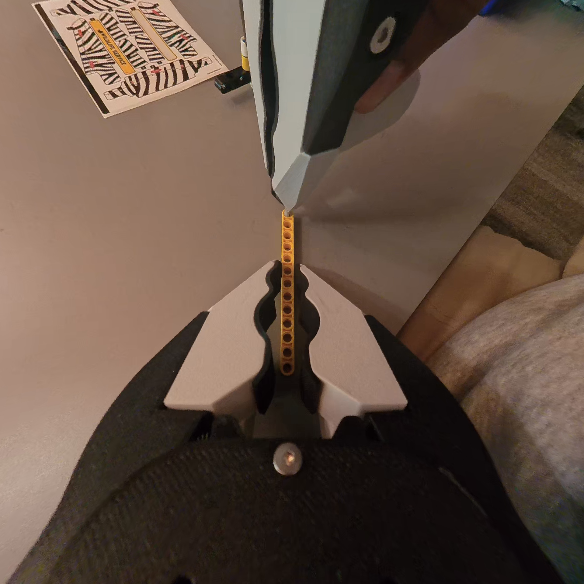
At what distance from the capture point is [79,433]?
12.0 cm

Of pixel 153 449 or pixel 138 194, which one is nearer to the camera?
pixel 153 449

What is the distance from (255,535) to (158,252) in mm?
151

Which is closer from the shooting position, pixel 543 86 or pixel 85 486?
pixel 85 486

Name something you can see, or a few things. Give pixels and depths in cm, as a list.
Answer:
- zebra-striped sticker sheet (126, 53): 20.2 cm
- grey table (126, 252): 15.1 cm
- grey-clothed lap (505, 395): 11.2 cm

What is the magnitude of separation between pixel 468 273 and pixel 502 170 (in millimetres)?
101

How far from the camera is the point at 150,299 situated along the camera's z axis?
14.3 centimetres

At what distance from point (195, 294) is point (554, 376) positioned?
7.09 inches

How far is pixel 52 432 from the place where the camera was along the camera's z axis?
120 mm

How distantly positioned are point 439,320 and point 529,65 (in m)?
0.291

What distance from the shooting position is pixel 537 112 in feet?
0.725

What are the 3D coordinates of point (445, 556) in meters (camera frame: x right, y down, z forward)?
(0.024, 0.042, 0.039)

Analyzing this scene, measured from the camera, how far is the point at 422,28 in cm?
6.5

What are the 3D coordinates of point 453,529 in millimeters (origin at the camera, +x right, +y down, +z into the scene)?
(27, 40, 41)

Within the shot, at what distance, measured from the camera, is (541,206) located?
43.19 inches

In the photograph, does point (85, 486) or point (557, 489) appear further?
point (557, 489)

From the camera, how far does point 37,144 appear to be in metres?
0.168

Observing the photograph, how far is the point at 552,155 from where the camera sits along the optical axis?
1196 mm
